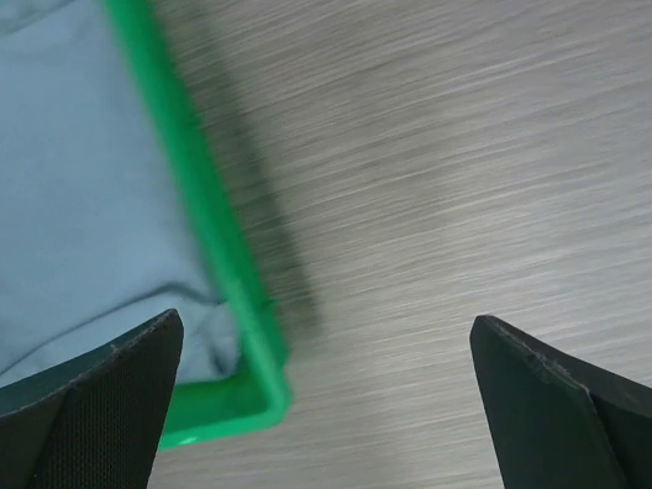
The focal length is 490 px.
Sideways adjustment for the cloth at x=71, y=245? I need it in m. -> left 0.182 m
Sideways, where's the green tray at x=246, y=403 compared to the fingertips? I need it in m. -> left 0.057 m
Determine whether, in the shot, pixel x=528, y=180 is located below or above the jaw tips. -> above
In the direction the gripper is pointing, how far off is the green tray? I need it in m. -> 0.046 m
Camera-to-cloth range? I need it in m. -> 0.331 m
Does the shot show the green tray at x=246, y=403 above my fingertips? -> no
